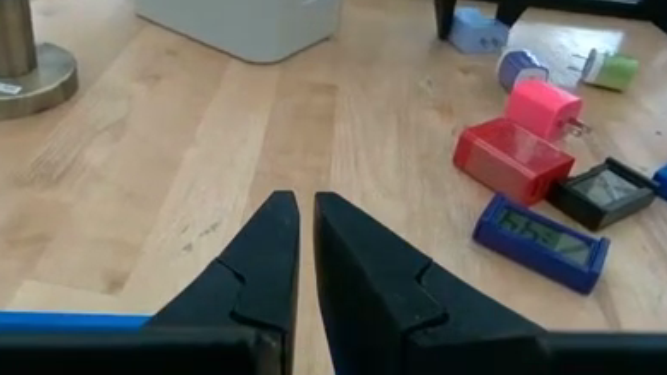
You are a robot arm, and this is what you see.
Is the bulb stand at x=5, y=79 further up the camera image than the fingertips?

Yes.

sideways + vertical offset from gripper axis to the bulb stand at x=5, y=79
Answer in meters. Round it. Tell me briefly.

You'd move 0.19 m to the left and 0.06 m down.

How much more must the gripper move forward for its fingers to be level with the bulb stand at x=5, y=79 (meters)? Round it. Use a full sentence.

In the pointing direction, the distance still to close between the jaws and the bulb stand is 0.29 m.

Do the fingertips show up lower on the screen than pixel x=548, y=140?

Yes.

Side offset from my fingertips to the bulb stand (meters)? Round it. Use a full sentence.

The TCP must translate sideways to align with the bulb stand, by 0.19 m to the left.

